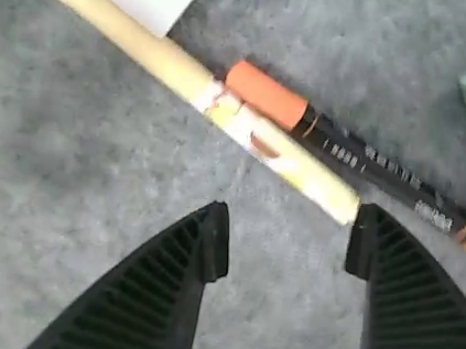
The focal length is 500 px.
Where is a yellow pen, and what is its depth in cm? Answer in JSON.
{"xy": [168, 63], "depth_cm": 15.5}
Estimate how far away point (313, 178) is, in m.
0.17
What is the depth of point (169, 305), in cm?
9.3
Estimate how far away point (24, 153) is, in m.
0.17
